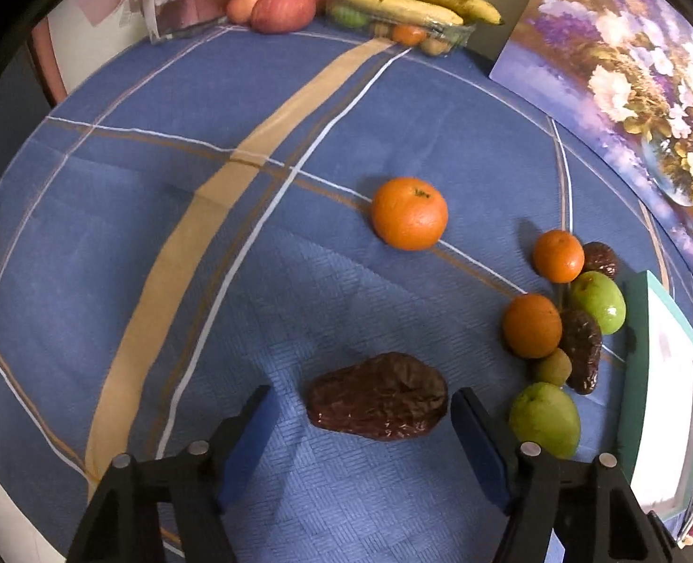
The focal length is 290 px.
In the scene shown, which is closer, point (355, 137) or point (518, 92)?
point (355, 137)

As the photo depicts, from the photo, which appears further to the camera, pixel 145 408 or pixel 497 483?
pixel 145 408

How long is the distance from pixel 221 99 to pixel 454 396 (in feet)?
0.82

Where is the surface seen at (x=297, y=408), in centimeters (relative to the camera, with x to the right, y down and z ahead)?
(-2.2, 5.3, 11.4)

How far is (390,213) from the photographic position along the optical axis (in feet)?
0.42

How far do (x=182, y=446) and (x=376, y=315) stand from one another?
111 millimetres

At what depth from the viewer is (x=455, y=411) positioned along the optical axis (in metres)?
0.10

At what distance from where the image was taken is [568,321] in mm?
128

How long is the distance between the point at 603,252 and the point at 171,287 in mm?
272

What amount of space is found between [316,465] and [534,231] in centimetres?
19.7

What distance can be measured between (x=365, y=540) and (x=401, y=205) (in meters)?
0.16

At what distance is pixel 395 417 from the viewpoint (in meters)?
0.10

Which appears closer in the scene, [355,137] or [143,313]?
[143,313]

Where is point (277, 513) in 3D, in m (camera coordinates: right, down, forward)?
(-0.032, 0.100, 0.094)

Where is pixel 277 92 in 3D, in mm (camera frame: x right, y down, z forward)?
(-55, -150, 188)

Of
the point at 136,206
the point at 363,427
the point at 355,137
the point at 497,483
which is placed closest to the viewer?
the point at 497,483

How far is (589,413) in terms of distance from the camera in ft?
0.42

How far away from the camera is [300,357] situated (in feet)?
0.40

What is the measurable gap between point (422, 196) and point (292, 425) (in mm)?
117

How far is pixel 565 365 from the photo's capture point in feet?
0.38

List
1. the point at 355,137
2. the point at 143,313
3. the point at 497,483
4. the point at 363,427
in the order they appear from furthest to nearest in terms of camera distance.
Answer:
the point at 355,137 > the point at 143,313 > the point at 363,427 > the point at 497,483

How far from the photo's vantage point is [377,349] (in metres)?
0.13

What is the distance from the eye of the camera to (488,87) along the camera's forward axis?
9.70 inches
